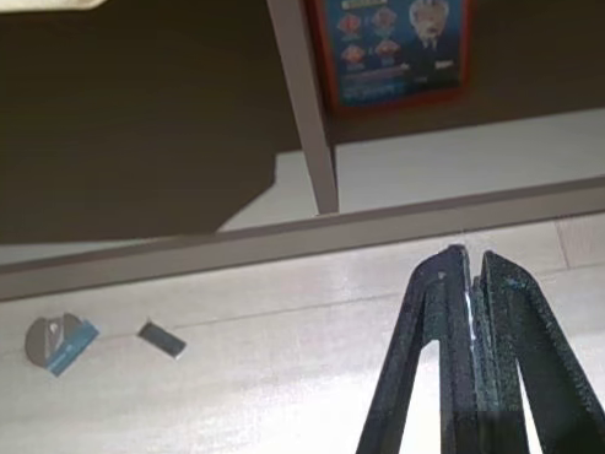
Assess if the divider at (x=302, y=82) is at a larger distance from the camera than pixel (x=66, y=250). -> nope
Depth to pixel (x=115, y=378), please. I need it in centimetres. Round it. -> Pixel (x=115, y=378) sits about 76 cm away.
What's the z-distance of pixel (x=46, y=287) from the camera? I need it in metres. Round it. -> I'd estimate 0.79 m.
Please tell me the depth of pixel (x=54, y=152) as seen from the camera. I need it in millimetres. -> I'd say 794 mm.
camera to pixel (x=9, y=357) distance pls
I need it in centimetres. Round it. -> Looks like 79 cm.
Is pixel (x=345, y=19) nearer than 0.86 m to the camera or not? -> yep
